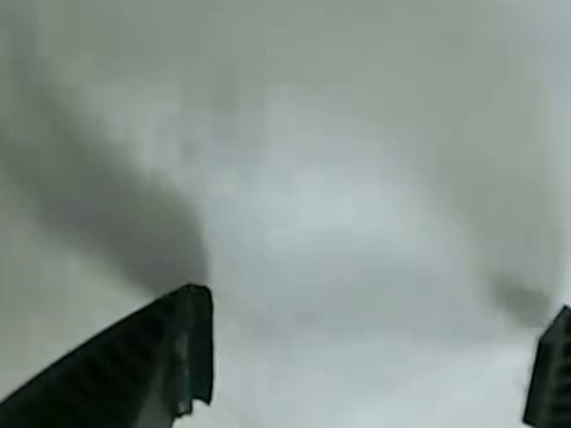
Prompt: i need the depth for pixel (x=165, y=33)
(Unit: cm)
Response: 11.2 centimeters

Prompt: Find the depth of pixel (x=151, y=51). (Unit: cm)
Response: 11.3 centimeters

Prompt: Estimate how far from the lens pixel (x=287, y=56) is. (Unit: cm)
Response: 11.4 centimeters

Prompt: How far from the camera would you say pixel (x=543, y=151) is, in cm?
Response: 12.1 centimeters

